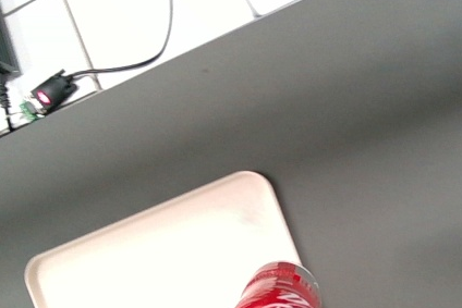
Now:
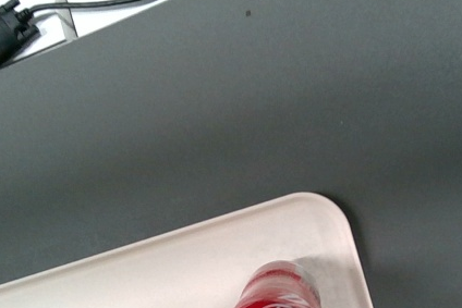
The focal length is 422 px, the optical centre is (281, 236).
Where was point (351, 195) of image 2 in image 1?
[271, 173]
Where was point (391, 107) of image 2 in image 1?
[290, 121]
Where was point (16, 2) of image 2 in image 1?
[63, 71]
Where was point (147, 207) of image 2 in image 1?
[154, 189]
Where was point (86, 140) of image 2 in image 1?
[114, 152]
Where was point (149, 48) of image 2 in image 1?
[149, 94]
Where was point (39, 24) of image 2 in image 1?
[77, 83]
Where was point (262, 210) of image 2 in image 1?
[221, 186]
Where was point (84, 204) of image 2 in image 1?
[115, 190]
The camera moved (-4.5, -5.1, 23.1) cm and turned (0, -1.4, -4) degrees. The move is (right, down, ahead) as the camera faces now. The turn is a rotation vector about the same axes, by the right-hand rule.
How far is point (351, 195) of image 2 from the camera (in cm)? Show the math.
Match in image 1: (271, 173)
Lens distortion: small
With the camera's turn undone = (271, 173) rotated by (0, 1.4, 4) degrees = (286, 173)
Parallax in x = 286 − 351 = -65 px
Pixels from centre = 286 − 281 = 5 px
Depth = (focal length × move right − pixels from centre × move ahead) ÷ parallax = (422 × (-4.5) − 5 × 23.1) ÷ (-65) = (-1899 − 115.5) ÷ (-65) = -2014.5 ÷ (-65) = 31.0 cm
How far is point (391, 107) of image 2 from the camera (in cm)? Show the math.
Match in image 1: (290, 121)
Lens distortion: small
With the camera's turn undone = (290, 121) rotated by (0, 1.4, 4) degrees = (308, 122)
Parallax in x = 308 − 391 = -83 px
Pixels from centre = 308 − 281 = 27 px
Depth = (focal length × move right − pixels from centre × move ahead) ÷ parallax = (422 × (-4.5) − 27 × 23.1) ÷ (-83) = (-1899 − 623.7) ÷ (-83) = -2522.7 ÷ (-83) = 30.4 cm
